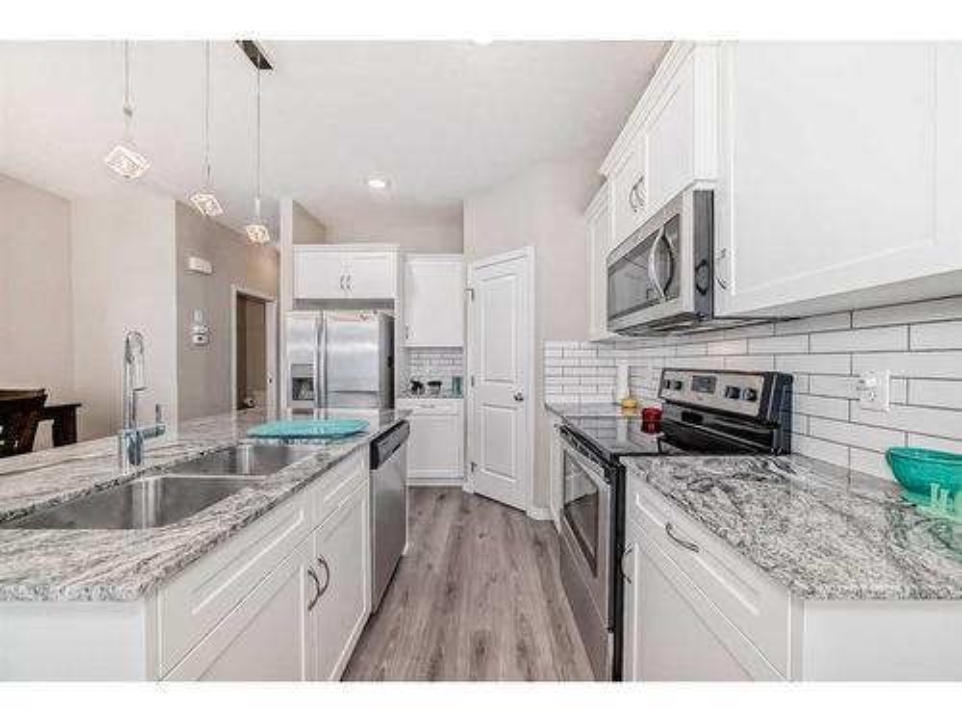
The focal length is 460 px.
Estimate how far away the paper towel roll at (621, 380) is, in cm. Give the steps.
Edges: (621, 361), (621, 402)
Real size ~ 28.3 cm
Size in the image = 402 - 361 = 41 px
Depth = focal length * real size / size in the image = 460 * 28.3 / 41 = 317.5 cm
